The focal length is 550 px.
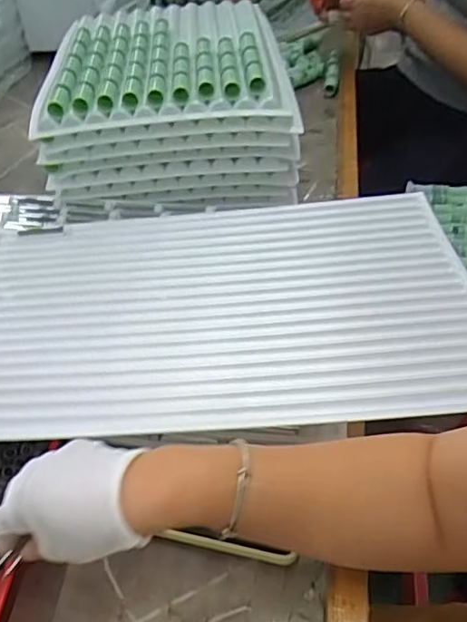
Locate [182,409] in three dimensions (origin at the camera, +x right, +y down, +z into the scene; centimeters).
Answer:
(-4.0, 7.8, 42.6)

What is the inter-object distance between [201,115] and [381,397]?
397 mm

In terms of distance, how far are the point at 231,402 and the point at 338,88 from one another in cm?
85.9

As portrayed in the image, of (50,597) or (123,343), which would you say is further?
(123,343)

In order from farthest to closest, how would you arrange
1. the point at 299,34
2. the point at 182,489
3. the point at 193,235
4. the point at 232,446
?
the point at 299,34
the point at 193,235
the point at 232,446
the point at 182,489

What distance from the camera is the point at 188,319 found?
52.2 cm

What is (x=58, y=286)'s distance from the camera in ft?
1.85

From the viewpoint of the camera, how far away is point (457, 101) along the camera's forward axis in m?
1.07

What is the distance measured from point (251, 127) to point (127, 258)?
0.714 feet

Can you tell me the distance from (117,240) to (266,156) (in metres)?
0.21

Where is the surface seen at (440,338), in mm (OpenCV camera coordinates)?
(177, 26, 491)

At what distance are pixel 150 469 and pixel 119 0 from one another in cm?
126.6

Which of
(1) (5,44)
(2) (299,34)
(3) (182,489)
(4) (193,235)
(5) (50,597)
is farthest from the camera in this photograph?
(2) (299,34)

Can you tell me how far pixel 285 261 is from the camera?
593 mm

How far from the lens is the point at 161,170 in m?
0.70

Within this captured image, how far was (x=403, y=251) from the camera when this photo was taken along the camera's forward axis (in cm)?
59.7

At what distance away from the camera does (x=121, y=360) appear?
1.572 feet

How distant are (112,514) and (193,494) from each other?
51 mm

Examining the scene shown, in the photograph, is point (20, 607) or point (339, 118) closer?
point (20, 607)

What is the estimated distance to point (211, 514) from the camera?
34.0 centimetres

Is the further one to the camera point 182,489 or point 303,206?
point 303,206

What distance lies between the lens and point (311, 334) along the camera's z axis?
0.50 meters

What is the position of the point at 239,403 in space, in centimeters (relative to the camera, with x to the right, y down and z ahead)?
(0.5, 7.4, 43.1)
